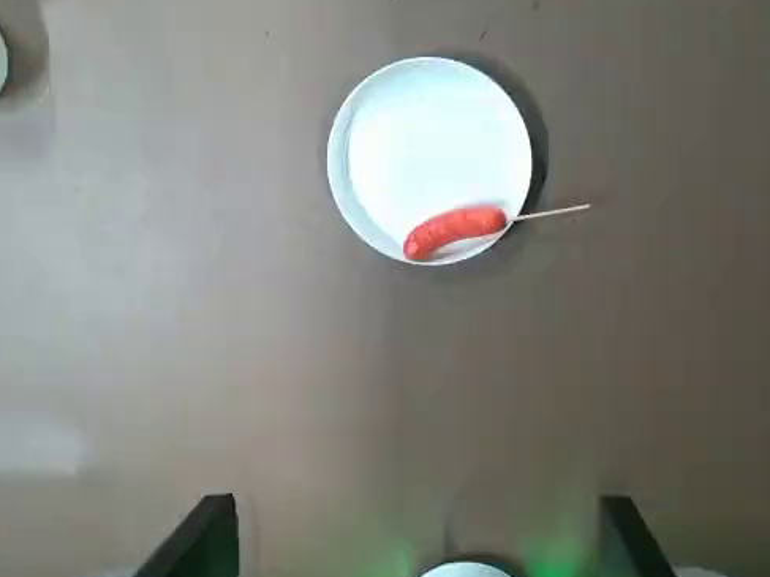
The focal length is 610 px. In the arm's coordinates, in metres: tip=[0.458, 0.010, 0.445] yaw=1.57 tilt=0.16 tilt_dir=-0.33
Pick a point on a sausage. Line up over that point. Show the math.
Sausage: at (454, 231)
Where the gripper would land: (471, 228)
Gap right in the picture: about -0.015 m
Gap up in the picture: about -0.002 m
Picture right, in the arm's axes = (cos(yaw), sin(yaw)) = (cos(1.57), sin(1.57)) = (0.001, 1.000)
Picture up, in the arm's axes = (-sin(yaw), cos(yaw)) = (-1.000, 0.001)
Move = gap right * picture right + gap up * picture up = -0.015 * (0.001, 1.000) + (-0.002) * (-1.000, 0.001) = (0.002, -0.015) m
Target = tip + move = (0.458, 0.010) + (0.002, -0.015) = (0.460, -0.005) m
Length of the move = sqrt(0.002^2 + (-0.015)^2) = 0.015 m
Lined up before moving (within 0.02 m)? 0.015 < 0.02, so yes
